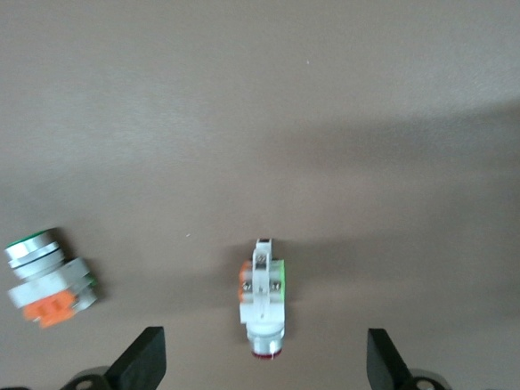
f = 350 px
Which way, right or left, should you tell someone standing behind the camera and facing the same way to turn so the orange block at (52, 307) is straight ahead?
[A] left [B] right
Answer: A
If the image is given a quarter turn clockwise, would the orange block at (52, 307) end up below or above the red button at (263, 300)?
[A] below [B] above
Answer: B
